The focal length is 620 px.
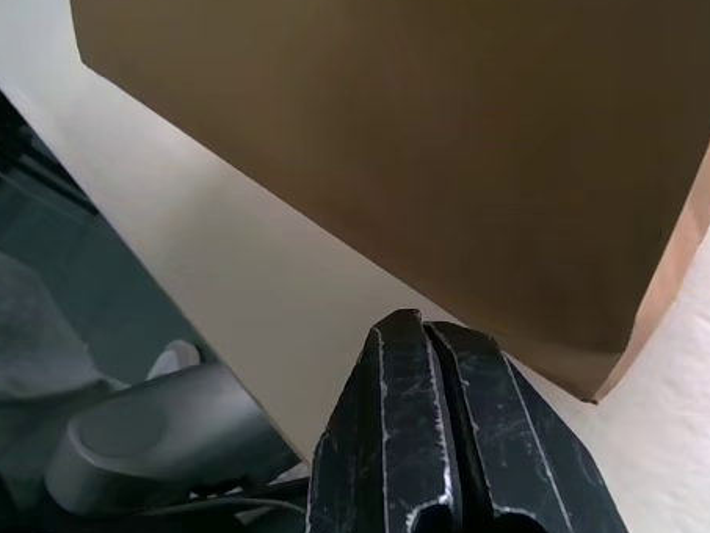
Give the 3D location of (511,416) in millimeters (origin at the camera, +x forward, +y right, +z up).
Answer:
(67, 17, -16)

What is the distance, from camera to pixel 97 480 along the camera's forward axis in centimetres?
40.8

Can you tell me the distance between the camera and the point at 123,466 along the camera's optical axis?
0.416 meters

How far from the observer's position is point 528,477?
60 mm

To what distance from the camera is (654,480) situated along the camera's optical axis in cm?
12.3

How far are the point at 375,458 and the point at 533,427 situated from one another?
18 millimetres

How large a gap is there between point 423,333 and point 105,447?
15.65 inches

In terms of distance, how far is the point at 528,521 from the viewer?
0.186 ft

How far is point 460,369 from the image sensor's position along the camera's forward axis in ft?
0.241

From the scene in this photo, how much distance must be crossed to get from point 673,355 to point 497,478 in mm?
91

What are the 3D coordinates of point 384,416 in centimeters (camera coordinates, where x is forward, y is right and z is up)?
(6.6, 0.3, -1.6)

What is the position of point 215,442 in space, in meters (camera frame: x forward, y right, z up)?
(0.459, -0.102, -0.130)

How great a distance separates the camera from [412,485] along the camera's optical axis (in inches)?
2.30

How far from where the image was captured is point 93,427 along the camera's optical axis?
0.429 m

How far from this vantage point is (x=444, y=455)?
0.201ft
